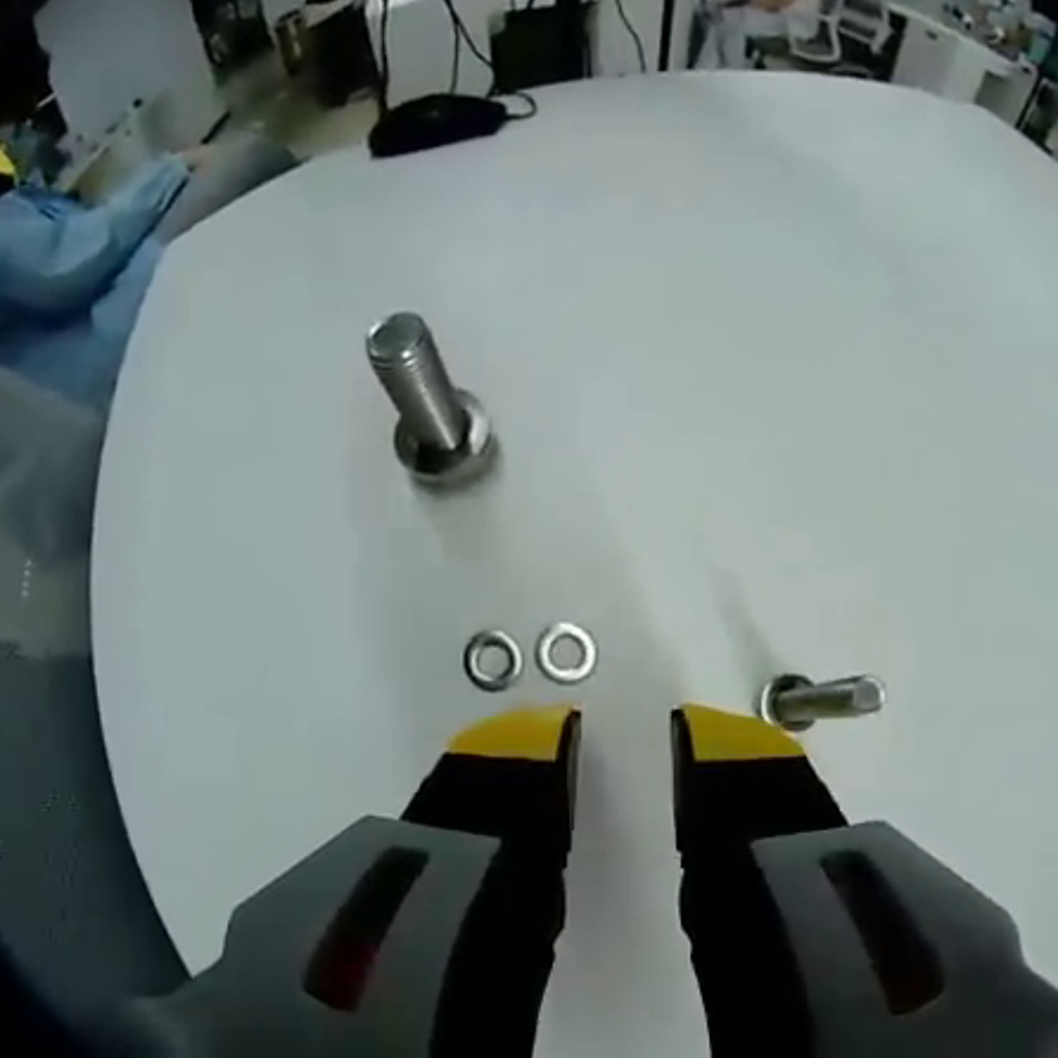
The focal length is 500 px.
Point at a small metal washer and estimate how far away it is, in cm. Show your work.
Position in the image: (553, 632)
Opposite edges: (537, 653), (596, 653)
Size in pixels = 596 - 537 = 59 px
Real size ≈ 1.9 cm
Depth = focal length * real size / size in pixels = 500 * 1.9 / 59 = 16.1 cm
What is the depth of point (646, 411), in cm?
19.1
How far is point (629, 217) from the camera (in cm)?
25.0
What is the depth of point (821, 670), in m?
0.147
